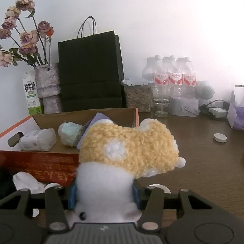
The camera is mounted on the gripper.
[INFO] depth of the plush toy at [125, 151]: 0.121 meters
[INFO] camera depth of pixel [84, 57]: 0.571 meters
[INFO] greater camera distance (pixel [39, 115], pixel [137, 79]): pixel [137, 79]
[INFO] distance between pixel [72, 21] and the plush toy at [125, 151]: 0.745 meters
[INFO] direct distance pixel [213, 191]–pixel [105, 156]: 0.206 meters
